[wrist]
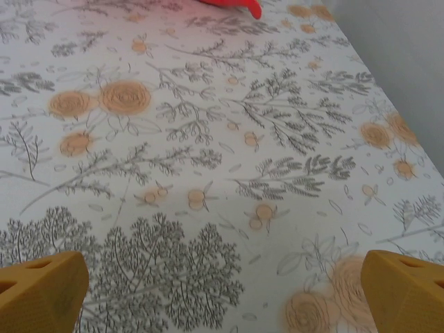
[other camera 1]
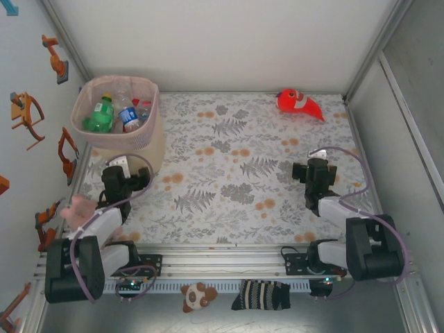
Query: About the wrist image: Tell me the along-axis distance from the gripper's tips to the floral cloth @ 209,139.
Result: ~5.2 in
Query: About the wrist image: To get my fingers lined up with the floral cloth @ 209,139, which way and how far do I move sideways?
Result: Left: 0.4 in
